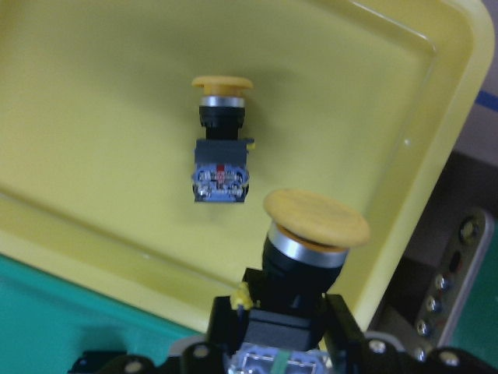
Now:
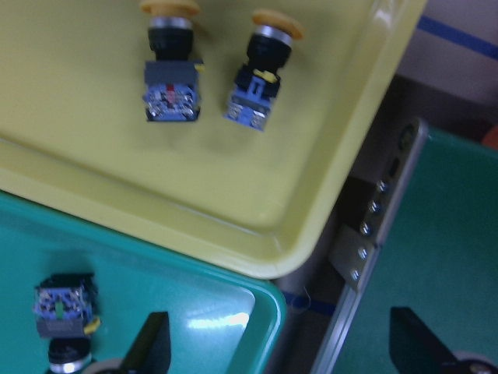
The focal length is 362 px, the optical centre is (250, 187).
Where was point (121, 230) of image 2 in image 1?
[162, 312]
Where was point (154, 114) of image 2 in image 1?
[202, 193]
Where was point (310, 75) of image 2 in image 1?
[360, 149]
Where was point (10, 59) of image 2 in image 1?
[53, 131]
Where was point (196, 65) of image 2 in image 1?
[248, 145]
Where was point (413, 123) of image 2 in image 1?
[475, 214]
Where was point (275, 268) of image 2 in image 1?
hidden
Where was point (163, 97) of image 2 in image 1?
[213, 177]
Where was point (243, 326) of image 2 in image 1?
out of view
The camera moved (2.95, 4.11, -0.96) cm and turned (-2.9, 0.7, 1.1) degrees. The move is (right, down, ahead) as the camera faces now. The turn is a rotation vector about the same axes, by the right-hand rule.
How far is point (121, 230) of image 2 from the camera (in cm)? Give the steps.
In image 1: (162, 312)
Lens distortion: small
With the camera's turn undone = (162, 312) rotated by (2.9, -0.7, -1.1) degrees = (161, 294)
Disparity in y = 294 - 230 = 64 px
Pixels from centre = 294 - 187 = 107 px
Depth = (focal length * move down - pixels from centre * move ahead) / disparity = (362 * 4.11 - 107 * (-0.96)) / 64 = (1487.82 - (-102.72)) / 64 = 1590.54 / 64 = 24.9 cm
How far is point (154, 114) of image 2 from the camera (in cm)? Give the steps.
In image 1: (202, 193)
Lens distortion: small
With the camera's turn undone = (202, 193) rotated by (2.9, -0.7, -1.1) degrees = (197, 176)
Disparity in y = 176 - 114 = 62 px
Pixels from centre = 176 - 187 = -11 px
Depth = (focal length * move down - pixels from centre * move ahead) / disparity = (362 * 4.11 - (-11) * (-0.96)) / 62 = (1487.82 - 10.56) / 62 = 1477.26 / 62 = 23.8 cm
